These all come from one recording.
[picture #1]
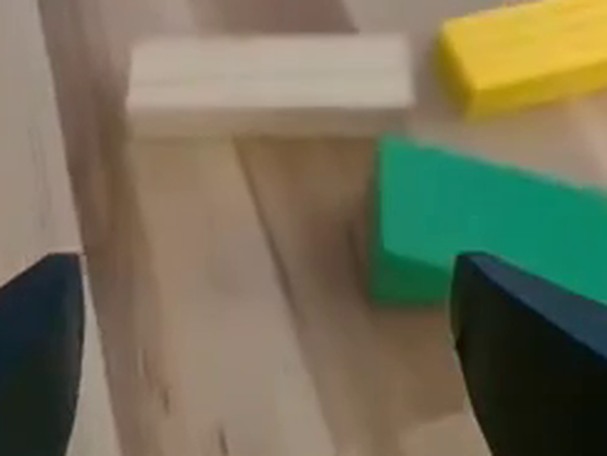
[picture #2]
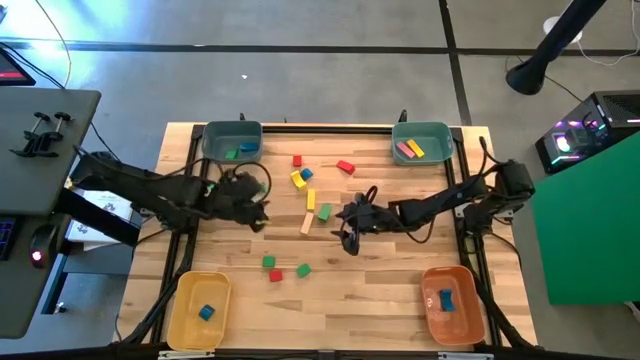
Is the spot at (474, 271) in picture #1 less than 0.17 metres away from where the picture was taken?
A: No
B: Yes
B
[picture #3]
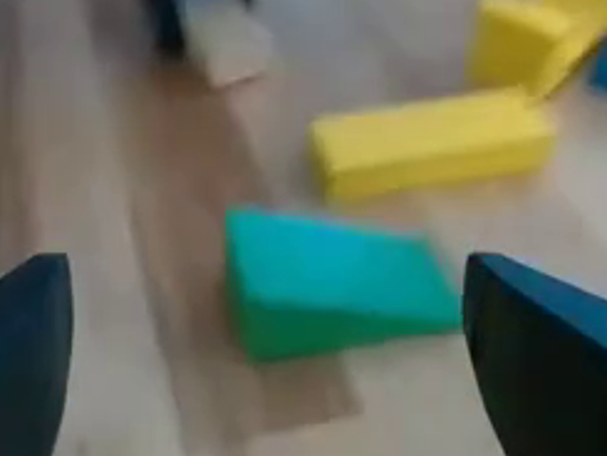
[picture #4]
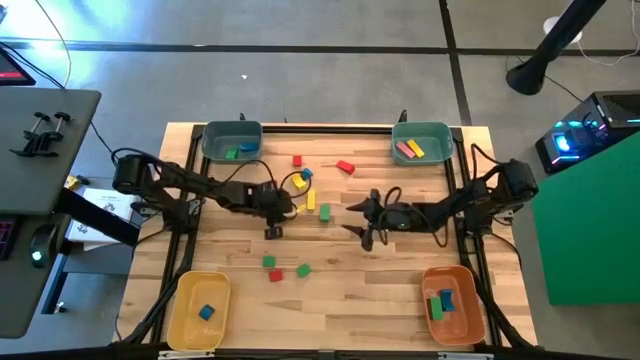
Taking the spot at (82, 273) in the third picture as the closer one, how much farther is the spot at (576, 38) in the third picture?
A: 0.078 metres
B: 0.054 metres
A
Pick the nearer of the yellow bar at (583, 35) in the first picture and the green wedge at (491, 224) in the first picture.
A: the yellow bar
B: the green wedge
B
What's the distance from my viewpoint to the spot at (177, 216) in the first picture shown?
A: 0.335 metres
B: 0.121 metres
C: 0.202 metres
C
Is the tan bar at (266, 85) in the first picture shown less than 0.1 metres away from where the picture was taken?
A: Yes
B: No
B
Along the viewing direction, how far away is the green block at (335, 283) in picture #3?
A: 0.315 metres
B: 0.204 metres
B
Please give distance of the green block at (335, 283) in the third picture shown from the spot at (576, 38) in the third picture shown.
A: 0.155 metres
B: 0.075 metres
A
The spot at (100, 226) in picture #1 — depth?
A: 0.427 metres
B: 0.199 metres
B
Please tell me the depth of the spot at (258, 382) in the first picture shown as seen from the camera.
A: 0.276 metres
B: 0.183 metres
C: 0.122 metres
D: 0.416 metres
B
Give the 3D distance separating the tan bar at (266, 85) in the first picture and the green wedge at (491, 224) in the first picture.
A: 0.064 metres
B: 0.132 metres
A
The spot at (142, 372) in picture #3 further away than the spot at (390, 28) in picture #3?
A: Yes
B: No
B
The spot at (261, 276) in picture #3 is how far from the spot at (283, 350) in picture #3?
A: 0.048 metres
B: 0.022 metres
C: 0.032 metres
B
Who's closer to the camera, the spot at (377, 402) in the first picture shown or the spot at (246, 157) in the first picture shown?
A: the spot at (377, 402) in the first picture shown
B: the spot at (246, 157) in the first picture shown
A
